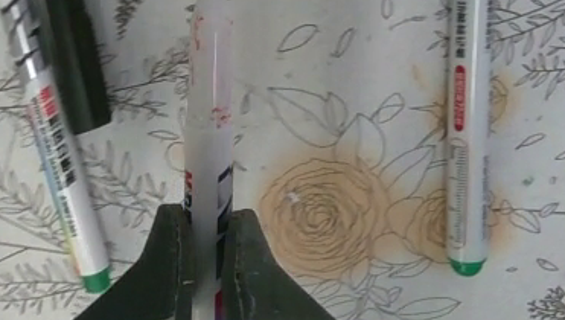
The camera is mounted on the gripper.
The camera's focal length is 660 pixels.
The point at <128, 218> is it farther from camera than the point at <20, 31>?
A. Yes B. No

A

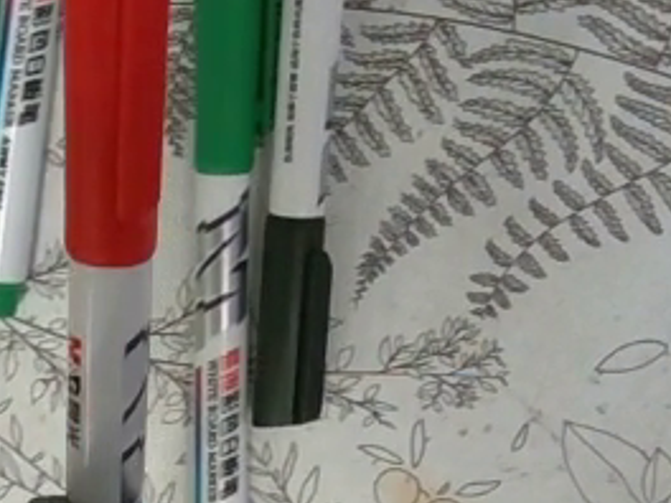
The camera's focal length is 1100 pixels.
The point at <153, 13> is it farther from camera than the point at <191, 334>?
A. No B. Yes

A

